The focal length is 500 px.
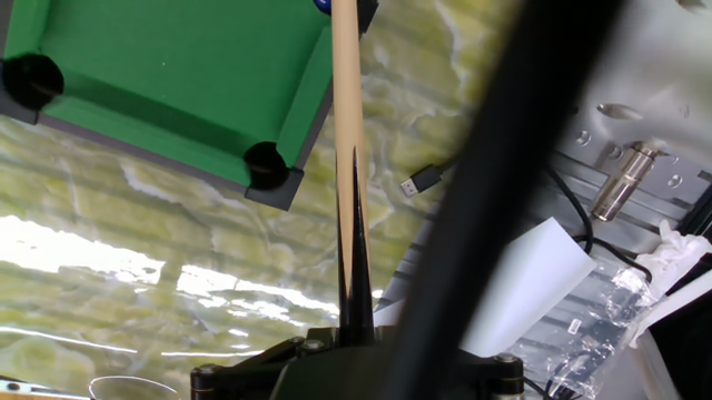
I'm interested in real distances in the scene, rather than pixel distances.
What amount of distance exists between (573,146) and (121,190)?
491mm

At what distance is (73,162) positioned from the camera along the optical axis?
1.655 feet

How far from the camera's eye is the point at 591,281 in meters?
0.662

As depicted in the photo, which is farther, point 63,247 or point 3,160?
point 63,247

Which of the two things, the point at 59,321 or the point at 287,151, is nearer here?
the point at 287,151

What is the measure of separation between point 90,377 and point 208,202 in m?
0.289

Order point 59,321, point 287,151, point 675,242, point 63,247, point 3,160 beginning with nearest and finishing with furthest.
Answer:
point 287,151, point 3,160, point 63,247, point 59,321, point 675,242

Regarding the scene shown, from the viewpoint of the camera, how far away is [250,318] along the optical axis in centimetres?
62.8

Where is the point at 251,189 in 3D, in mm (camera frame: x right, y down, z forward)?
(-101, -17, 470)

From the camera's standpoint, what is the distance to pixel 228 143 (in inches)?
18.03

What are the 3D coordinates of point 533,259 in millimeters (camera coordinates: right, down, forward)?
(203, 61, 591)

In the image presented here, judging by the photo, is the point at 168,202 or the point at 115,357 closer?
the point at 168,202

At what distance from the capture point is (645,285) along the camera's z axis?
67.2 centimetres

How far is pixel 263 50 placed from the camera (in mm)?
426

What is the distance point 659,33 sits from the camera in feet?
1.498

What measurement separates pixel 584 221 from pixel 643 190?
3.30 inches

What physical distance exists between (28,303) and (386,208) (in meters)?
0.422

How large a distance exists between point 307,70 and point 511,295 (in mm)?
381

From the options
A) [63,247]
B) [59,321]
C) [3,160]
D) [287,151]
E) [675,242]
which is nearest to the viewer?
[287,151]

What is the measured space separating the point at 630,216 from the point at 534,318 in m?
0.176

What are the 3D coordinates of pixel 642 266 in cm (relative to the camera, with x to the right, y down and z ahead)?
(36.6, 7.7, 65.5)

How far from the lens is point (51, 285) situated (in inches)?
22.24

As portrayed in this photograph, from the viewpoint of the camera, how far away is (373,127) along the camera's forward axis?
1.737 feet
